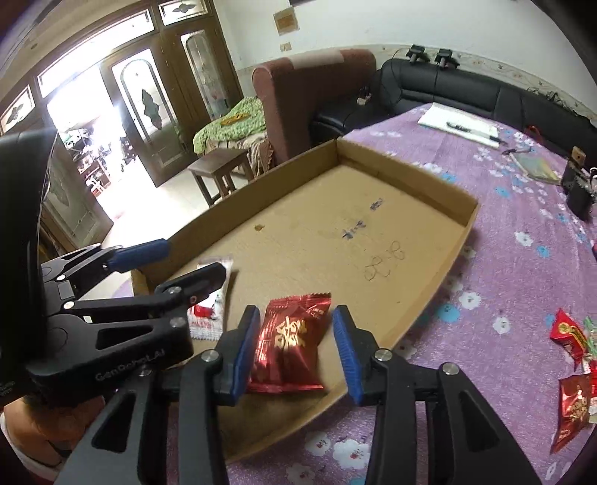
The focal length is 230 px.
Question: Looking at this photo, would you say point x=377, y=379 is nearer to the camera than point x=444, y=271? Format: JSON
Answer: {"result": true}

Question: Is it the case that point x=170, y=153 is closer to the camera than point x=406, y=132? Format: JSON
Answer: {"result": false}

Question: I need to know which of point x=171, y=151 and point x=290, y=64 is farther from the camera. Format: JSON
Answer: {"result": "point x=171, y=151"}

Question: Any idea how far point x=290, y=64 is from point x=312, y=222? Report lengths in cm. Format: JSON
Answer: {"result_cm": 118.0}

Question: Tell me if point x=312, y=222 is nearer to the camera than 10 centimeters. Format: JSON
Answer: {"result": false}

